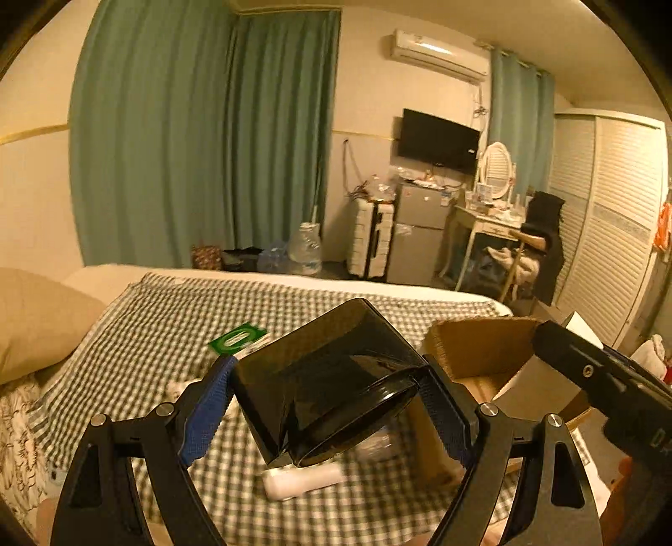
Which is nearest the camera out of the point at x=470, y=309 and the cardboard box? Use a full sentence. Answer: Between the point at x=470, y=309 and the cardboard box, the lens is nearest to the cardboard box.
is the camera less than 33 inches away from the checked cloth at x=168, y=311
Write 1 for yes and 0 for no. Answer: 1
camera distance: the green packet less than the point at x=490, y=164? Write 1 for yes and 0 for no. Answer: 1
